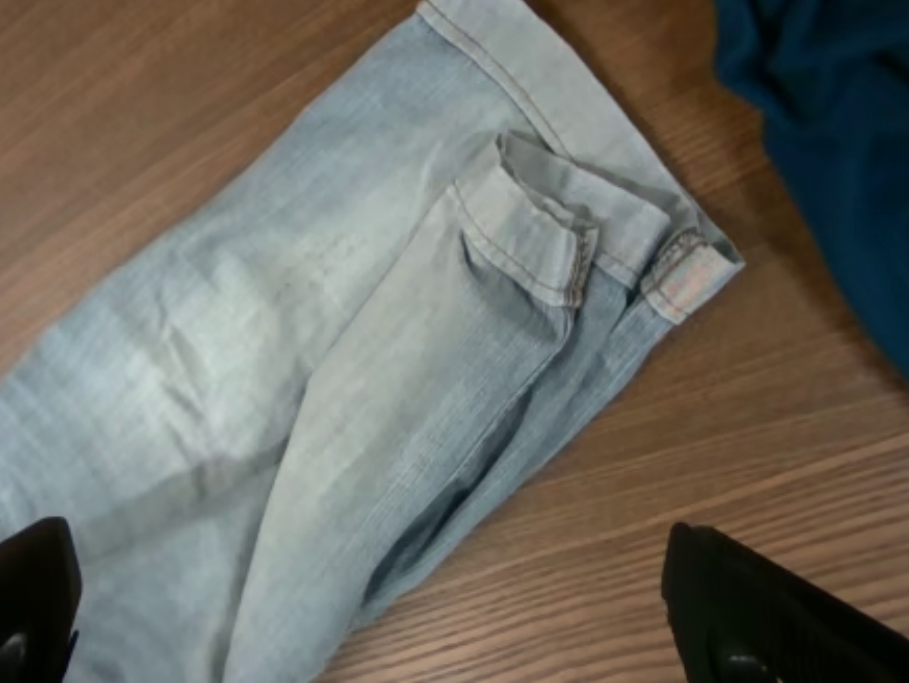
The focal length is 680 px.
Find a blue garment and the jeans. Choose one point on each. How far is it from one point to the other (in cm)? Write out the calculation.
Blue garment: at (887, 48), depth ≈ 22.1 cm
Jeans: at (204, 461), depth ≈ 36.5 cm
Offset in the image plane ≈ 31.3 cm
Depth offset = 36.5 − 22.1 = 14.4 cm
Total distance = √(offset in the image plane² + depth offset²) = √(31.3² + 14.4²) = 34.5 cm
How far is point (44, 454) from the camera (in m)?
0.402
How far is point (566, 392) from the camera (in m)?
0.291
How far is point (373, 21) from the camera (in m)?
0.339
